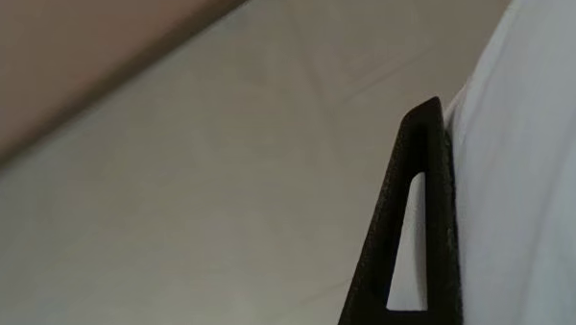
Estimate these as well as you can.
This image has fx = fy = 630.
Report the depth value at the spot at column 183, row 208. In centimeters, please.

It's 99.5 cm away.

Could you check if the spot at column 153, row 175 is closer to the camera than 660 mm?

No.

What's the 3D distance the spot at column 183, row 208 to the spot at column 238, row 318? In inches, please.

My estimate is 7.9 in.

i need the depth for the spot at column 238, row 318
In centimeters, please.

88.9 cm, roughly.

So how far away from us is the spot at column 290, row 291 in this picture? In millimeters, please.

852 mm from the camera.

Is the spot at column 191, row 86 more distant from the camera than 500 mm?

Yes.

